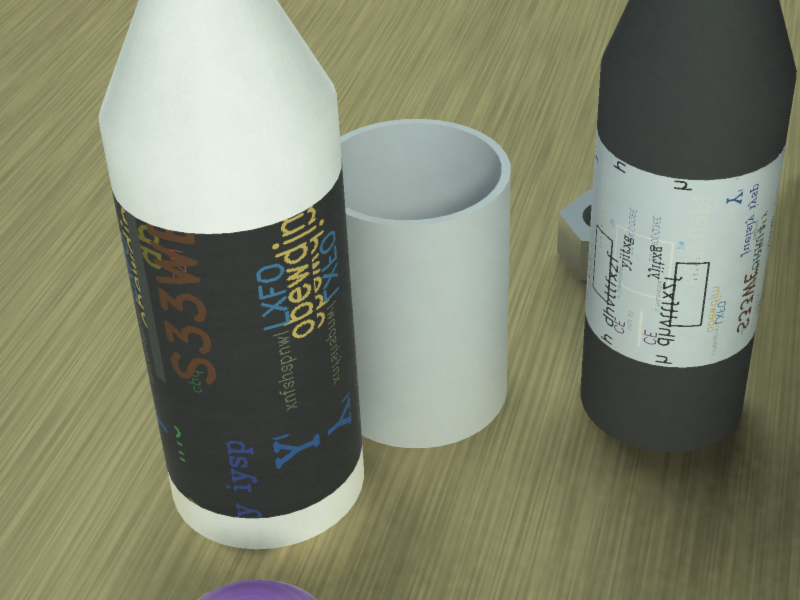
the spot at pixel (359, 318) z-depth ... 457 mm.
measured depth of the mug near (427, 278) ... 440 mm.
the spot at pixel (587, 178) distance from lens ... 624 mm.
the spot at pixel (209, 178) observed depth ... 361 mm.
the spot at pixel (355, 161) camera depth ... 478 mm.
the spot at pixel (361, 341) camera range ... 463 mm.
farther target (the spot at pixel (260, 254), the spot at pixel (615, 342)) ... The spot at pixel (615, 342).
